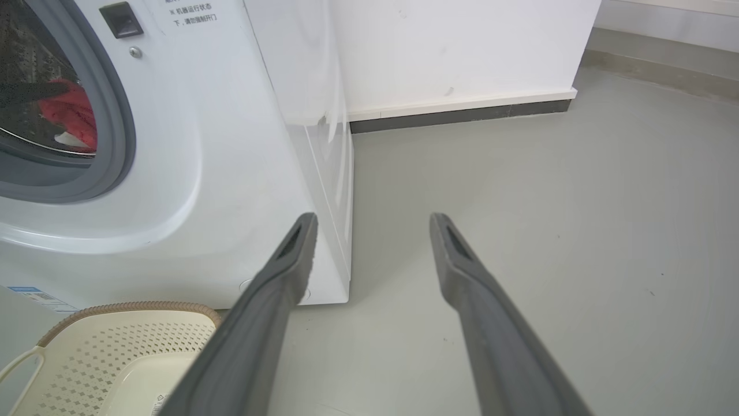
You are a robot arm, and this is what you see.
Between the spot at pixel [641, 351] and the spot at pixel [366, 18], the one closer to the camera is the spot at pixel [641, 351].
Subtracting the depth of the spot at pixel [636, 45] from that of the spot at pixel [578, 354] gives -58.1 cm.
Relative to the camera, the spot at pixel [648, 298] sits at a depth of 47.9 cm.
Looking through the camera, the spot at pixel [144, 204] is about 34.5 cm away.
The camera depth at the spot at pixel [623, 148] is 74.2 cm.
